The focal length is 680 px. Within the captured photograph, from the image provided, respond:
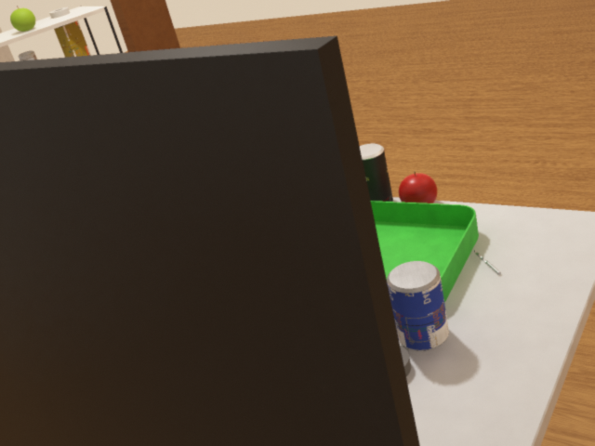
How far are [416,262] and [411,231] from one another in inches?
11.35

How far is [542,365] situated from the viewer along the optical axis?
34.91 inches

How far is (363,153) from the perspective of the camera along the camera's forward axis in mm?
1307

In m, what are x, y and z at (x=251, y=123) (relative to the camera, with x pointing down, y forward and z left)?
(-0.055, 0.371, 0.025)

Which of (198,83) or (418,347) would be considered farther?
(418,347)

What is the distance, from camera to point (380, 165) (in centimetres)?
130.7

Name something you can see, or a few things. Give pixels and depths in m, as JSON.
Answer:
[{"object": "can", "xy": [418, 305], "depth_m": 0.921}]

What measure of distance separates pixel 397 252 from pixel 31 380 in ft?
2.179

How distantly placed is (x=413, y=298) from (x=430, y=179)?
428 millimetres

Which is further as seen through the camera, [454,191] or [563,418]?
[454,191]

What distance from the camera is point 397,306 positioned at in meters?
0.939

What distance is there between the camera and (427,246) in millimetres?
1191

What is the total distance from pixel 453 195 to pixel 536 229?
4.953 ft

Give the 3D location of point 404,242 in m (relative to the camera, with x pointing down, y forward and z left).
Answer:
(0.034, 1.221, -0.194)

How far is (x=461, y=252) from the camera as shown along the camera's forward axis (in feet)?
3.624

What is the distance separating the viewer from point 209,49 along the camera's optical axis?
0.376 metres

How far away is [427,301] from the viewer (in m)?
0.920

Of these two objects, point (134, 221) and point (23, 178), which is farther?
point (23, 178)
